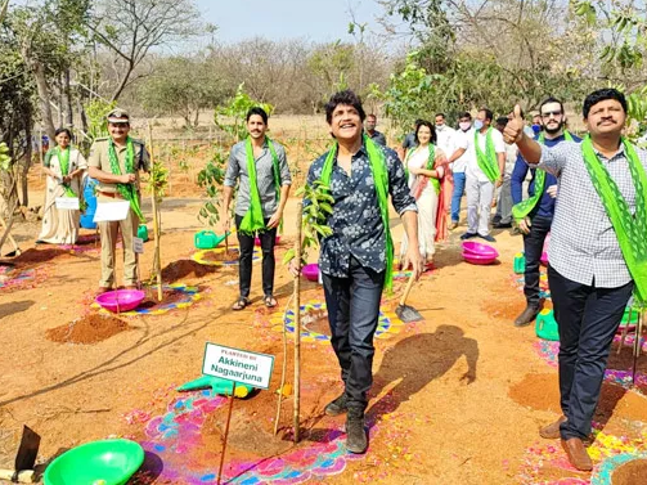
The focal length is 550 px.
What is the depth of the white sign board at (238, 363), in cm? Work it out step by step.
Opposite edges: (202, 359), (272, 373)
Actual size ~ 31.8 cm
Size in the image = sqrt((272 - 202)**2 + (373 - 359)**2) = 71 px
Distance from the camera = focal length * actual size / size in the image = 550 * 31.8 / 71 = 246.3 cm
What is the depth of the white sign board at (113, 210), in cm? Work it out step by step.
Opposite edges: (94, 212), (129, 210)
Actual size ~ 29.8 cm
Size in the image = sqrt((129 - 94)**2 + (212 - 210)**2) = 35 px
Distance from the camera = focal length * actual size / size in the image = 550 * 29.8 / 35 = 468.3 cm
